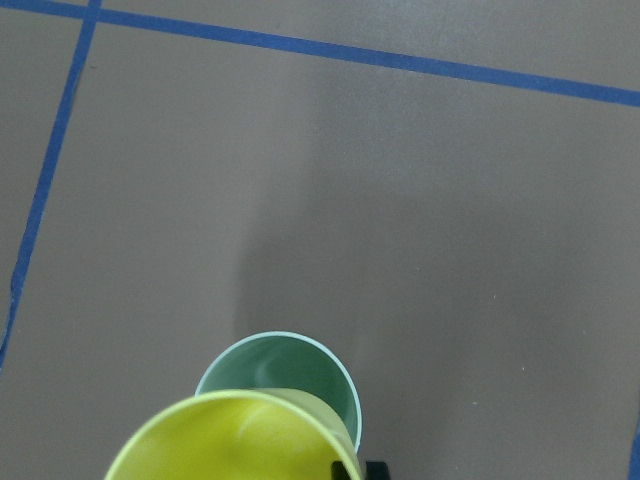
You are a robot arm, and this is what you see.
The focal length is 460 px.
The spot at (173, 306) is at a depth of 301 mm.
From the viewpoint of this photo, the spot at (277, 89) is 311 mm away.
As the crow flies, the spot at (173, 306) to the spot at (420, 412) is 170 mm.
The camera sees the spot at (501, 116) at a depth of 299 mm.
